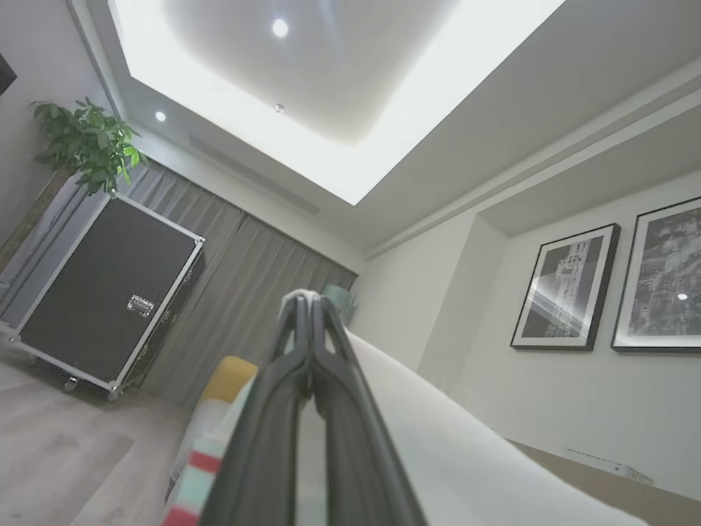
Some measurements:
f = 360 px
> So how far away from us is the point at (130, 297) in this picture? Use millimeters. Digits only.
2191
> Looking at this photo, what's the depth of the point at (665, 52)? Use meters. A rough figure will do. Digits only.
1.52
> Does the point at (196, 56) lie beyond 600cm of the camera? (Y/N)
N
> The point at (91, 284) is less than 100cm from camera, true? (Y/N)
N
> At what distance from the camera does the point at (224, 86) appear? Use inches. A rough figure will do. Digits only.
108
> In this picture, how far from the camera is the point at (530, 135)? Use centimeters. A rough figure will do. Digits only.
208
